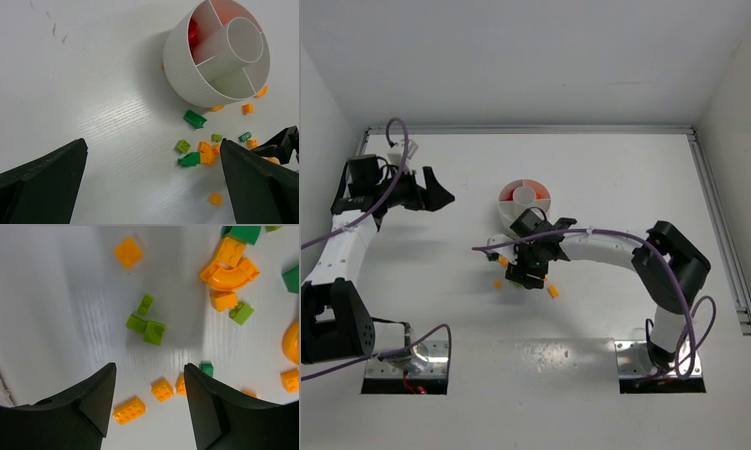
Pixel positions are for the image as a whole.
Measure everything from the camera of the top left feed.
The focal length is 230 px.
which closer to hand, the central cup at x=243, y=37 or the white dish at x=175, y=68 ... white dish
